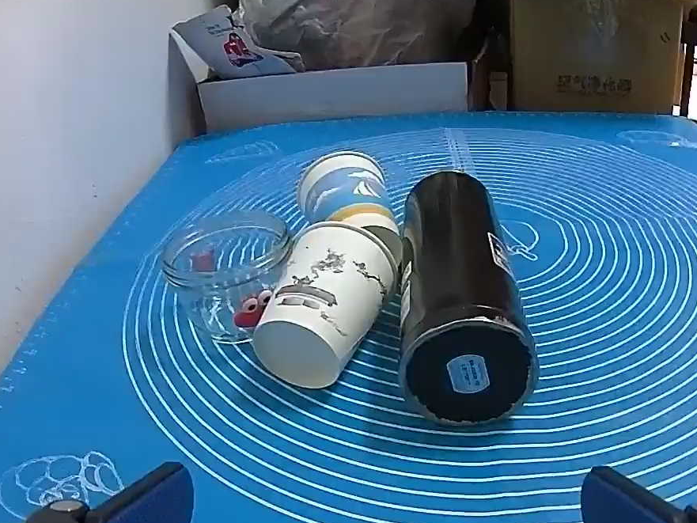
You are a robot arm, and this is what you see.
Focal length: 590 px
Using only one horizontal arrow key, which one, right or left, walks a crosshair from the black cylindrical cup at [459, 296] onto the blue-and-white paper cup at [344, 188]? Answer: Left
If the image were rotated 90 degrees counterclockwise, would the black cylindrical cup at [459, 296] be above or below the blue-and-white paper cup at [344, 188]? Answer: Above
